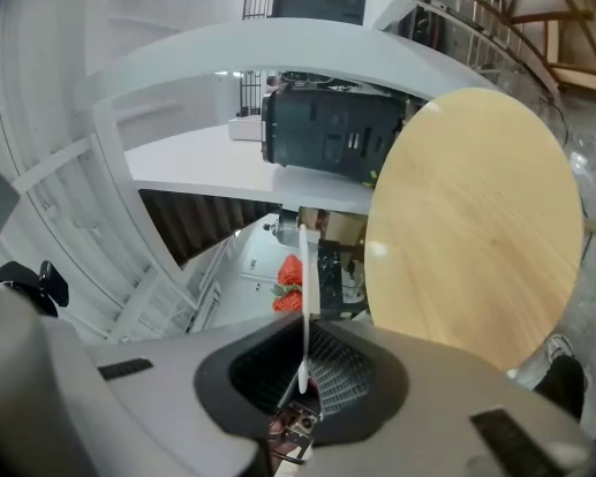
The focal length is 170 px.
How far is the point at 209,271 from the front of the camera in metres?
2.97

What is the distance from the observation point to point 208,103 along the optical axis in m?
4.35

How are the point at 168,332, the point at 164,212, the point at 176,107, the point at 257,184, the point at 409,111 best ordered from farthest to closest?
the point at 176,107
the point at 168,332
the point at 164,212
the point at 257,184
the point at 409,111

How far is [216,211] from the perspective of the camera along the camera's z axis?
2.45 meters

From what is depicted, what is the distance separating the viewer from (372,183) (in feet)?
3.89

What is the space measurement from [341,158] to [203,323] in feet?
10.91

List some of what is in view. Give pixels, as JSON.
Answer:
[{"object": "strawberries", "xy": [291, 278]}]

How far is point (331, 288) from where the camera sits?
35.46 inches

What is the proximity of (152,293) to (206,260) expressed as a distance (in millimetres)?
1217

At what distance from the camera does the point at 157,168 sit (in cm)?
139.9

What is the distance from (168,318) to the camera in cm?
226.6

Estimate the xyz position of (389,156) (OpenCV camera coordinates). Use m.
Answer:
(0.281, -0.252, 0.463)

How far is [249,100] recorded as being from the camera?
15.346 ft

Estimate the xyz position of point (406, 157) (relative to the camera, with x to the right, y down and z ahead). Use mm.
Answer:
(273, -202, 366)

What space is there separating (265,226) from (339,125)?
12.181ft

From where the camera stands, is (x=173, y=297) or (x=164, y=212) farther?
(x=173, y=297)

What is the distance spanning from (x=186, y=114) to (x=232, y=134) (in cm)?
449.0

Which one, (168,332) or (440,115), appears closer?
(440,115)
